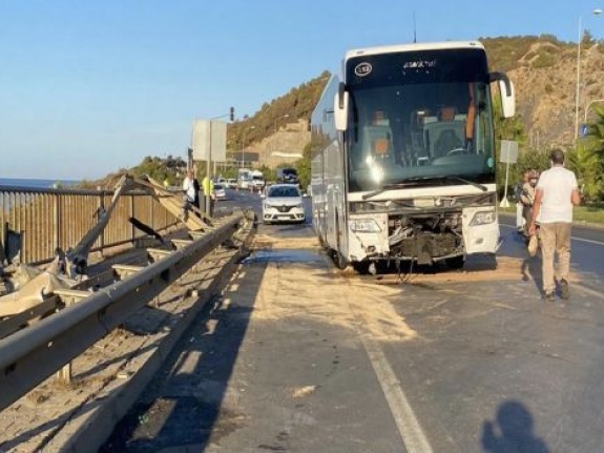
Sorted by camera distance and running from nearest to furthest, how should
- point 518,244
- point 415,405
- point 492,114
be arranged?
point 415,405 < point 492,114 < point 518,244

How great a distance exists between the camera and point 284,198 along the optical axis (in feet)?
102

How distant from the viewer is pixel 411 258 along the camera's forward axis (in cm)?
1271

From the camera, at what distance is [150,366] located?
6.50 m

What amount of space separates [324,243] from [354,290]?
6.64 m

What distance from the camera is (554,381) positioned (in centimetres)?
660

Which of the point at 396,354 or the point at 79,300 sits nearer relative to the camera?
the point at 79,300

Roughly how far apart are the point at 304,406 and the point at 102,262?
8.91 m

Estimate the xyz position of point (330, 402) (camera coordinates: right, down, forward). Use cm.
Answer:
(22, 137, 602)

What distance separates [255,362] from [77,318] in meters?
2.72

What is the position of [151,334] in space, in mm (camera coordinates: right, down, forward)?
(-1477, 1064, 7486)

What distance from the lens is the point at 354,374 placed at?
6.84 meters

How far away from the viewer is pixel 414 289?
12.1 meters

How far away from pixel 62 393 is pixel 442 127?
8.66 metres

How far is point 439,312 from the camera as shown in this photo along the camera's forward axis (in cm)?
996

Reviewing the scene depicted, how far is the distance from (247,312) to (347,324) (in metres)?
1.49

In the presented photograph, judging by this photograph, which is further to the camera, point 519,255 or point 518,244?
point 518,244

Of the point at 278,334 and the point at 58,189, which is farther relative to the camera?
the point at 58,189

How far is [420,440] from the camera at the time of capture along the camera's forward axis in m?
5.11

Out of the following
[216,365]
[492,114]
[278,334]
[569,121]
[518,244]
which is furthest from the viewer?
[569,121]

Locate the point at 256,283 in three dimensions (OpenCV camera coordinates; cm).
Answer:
(-77, 96, 1299)

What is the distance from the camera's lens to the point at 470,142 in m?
12.6

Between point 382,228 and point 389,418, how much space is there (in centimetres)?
713
